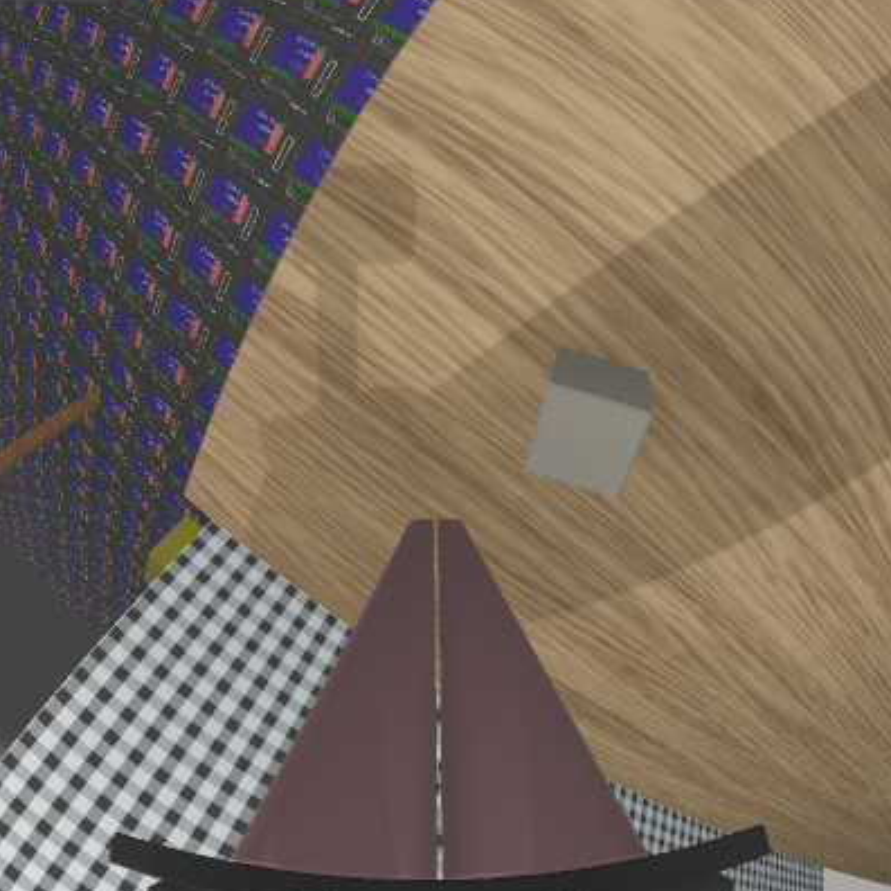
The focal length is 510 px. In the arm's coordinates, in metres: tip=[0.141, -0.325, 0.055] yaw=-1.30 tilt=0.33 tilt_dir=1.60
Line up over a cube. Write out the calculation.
Cube: pixel (590, 421)
Where the gripper would land: (524, 340)
Gap right in the picture ≈ 0.036 m
Gap up in the picture ≈ -0.014 m
Picture right, in the arm's axes = (cos(yaw), sin(yaw)) = (cos(-1.30), sin(-1.30)) = (0.267, -0.964)
Picture up, in the arm's axes = (-sin(yaw), cos(yaw)) = (0.964, 0.267)
Move = gap right · picture right + gap up · picture up = 0.036 · (0.267, -0.964) + (-0.014) · (0.964, 0.267) = (-0.004, -0.038) m
Target = tip + move = (0.141, -0.325) + (-0.004, -0.038) = (0.137, -0.363) m
Distance to move = √((-0.004)² + (-0.038)²) = 0.038 m
Lined up already (within 0.02 m)? 0.038 ≥ 0.02, so no
